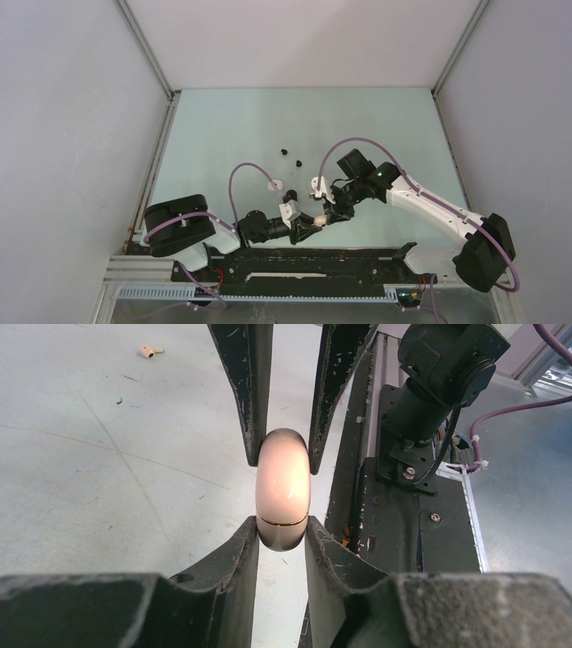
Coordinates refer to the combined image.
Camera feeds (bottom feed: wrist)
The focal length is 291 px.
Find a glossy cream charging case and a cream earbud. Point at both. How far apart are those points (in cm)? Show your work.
Glossy cream charging case: at (283, 489), depth: about 11.1 cm
Cream earbud: at (150, 351), depth: about 38.0 cm
Difference across the image: about 25.5 cm
Depth difference = 38.0 - 11.1 = 26.9 cm
Distance = sqrt(difference across the image^2 + depth difference^2) = sqrt(25.5^2 + 26.9^2) = 37.1 cm
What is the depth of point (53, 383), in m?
0.317
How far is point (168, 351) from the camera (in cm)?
39.9
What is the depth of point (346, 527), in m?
0.292
